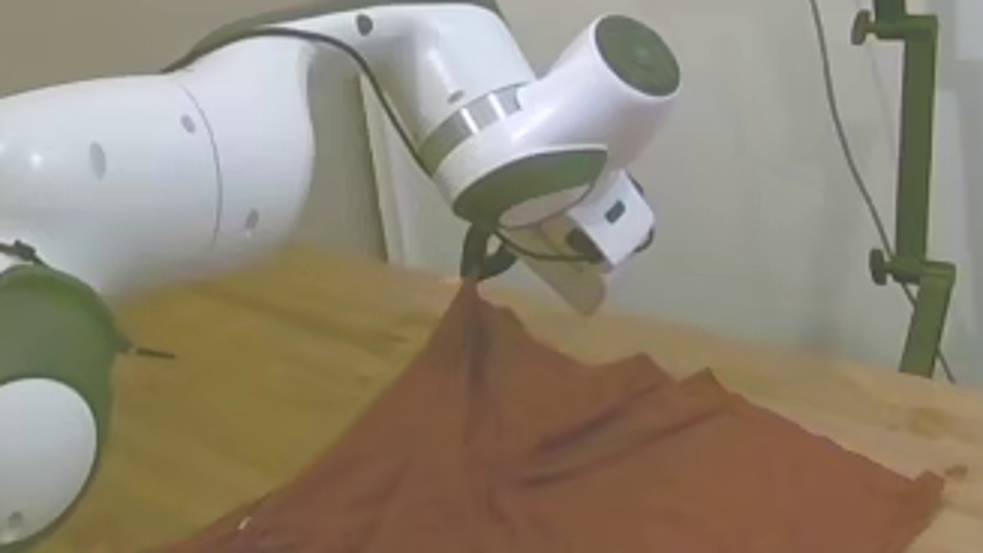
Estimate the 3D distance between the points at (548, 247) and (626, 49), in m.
0.220
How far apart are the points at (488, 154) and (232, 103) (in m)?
0.214
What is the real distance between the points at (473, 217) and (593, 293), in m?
0.191
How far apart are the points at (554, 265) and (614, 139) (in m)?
0.183
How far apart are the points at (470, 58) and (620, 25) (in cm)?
10.3
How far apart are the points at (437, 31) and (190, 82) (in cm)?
22.6
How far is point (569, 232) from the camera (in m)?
0.874
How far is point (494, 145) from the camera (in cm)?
74.5
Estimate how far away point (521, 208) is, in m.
0.762
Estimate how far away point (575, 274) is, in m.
0.924
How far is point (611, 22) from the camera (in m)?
0.782
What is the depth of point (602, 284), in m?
0.897
